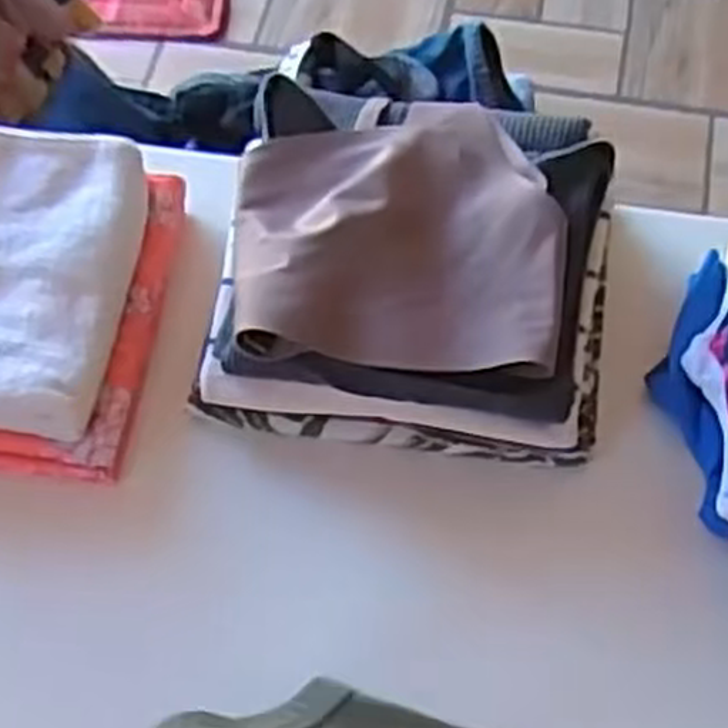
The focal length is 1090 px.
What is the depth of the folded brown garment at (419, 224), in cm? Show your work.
Edges: (232, 241), (566, 241)
Physical span: about 18.0 cm
Span in the image = 566 - 232 = 334 px
Distance = focal length * physical span / span in the image = 1090 * 18.0 / 334 = 58.7 cm
